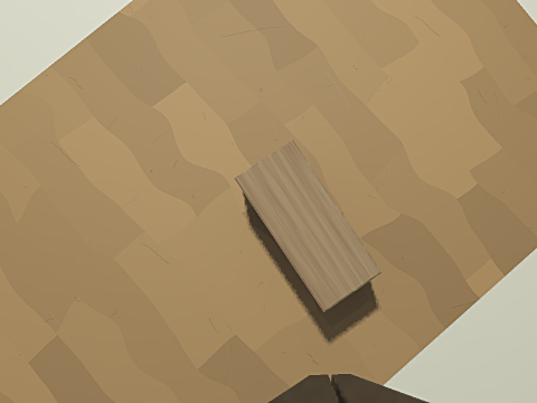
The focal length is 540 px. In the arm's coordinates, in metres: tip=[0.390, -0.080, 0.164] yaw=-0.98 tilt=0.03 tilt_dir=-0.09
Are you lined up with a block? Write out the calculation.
Block: at (308, 225)
Spot straight below the gripper: (299, 291)
Gap right in the image ≈ 0.003 m
Gap up in the image ≈ 0.042 m
Image right, in the arm's axes = (cos(yaw), sin(yaw)) = (cos(-0.98), sin(-0.98)) = (0.557, -0.830)
Image up, in the arm's axes = (-sin(yaw), cos(yaw)) = (0.830, 0.557)
Move = gap right · image right + gap up · image up = 0.003 · (0.557, -0.830) + 0.042 · (0.830, 0.557) = (0.037, 0.021) m
Target = tip + move = (0.390, -0.080) + (0.037, 0.021) = (0.427, -0.059) m
Distance to move = √(0.037² + 0.021²) = 0.043 m
Lined up (within 0.02 m)? 0.043 ≥ 0.02, so no
